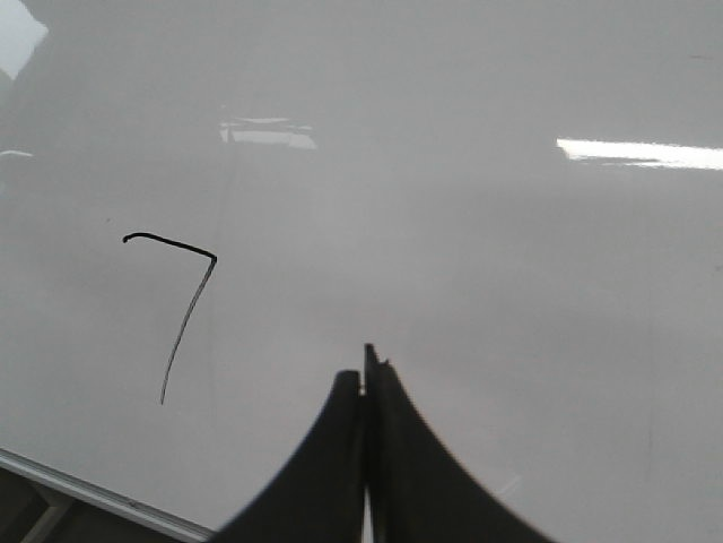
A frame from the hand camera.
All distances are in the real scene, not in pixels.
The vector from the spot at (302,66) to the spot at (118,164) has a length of 17.4 centimeters.
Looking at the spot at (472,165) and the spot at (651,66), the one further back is the spot at (472,165).
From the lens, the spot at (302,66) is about 35.8 centimeters away.
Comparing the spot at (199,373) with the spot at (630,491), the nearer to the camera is the spot at (630,491).
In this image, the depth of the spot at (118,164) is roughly 43.2 centimeters.
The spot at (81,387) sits 47.7 centimeters from the camera.
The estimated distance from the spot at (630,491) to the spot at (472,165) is 20.0 centimeters.
